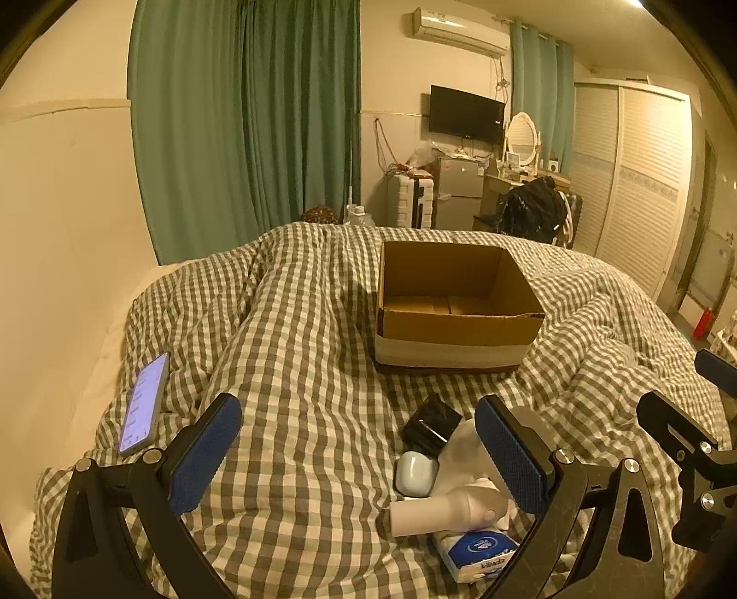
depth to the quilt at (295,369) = 28 centimetres.
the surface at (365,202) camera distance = 225 centimetres.
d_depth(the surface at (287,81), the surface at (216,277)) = 112 centimetres.
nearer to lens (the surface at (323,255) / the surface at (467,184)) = The surface at (323,255).
